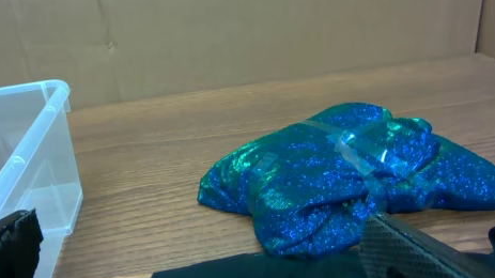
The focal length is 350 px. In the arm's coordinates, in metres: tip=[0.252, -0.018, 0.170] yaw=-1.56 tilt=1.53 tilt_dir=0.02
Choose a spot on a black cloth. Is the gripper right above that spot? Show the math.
Black cloth: at (259, 275)
Where the gripper would land: below the image
Error right in the image ≈ 0.024 m
Error up in the image ≈ 0.106 m
Image right, in the arm's axes = (cos(yaw), sin(yaw)) = (cos(-1.56), sin(-1.56)) = (0.011, -1.000)
Image up, in the arm's axes = (-sin(yaw), cos(yaw)) = (1.000, 0.011)
Move = error right × image right + error up × image up = 0.024 × (0.011, -1.000) + 0.106 × (1.000, 0.011) = (0.106, -0.023) m
New position = tip + move = (0.252, -0.018) + (0.106, -0.023) = (0.358, -0.041) m
Length of the move = √(0.106² + (-0.023)²) = 0.108 m
Lined up (within 0.02 m)? 0.108 ≥ 0.02, so no
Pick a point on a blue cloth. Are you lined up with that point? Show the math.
Blue cloth: at (358, 163)
Where the gripper would land: below the image
Error right in the image ≈ 0.128 m
Error up in the image ≈ 0.190 m
Image right, in the arm's axes = (cos(yaw), sin(yaw)) = (cos(-1.56), sin(-1.56)) = (0.011, -1.000)
Image up, in the arm's axes = (-sin(yaw), cos(yaw)) = (1.000, 0.011)
Move = error right × image right + error up × image up = 0.128 × (0.011, -1.000) + 0.190 × (1.000, 0.011) = (0.191, -0.126) m
New position = tip + move = (0.252, -0.018) + (0.191, -0.126) = (0.443, -0.144) m
Length of the move = √(0.191² + (-0.126)²) = 0.229 m
Lined up (within 0.02 m)? 0.229 ≥ 0.02, so no
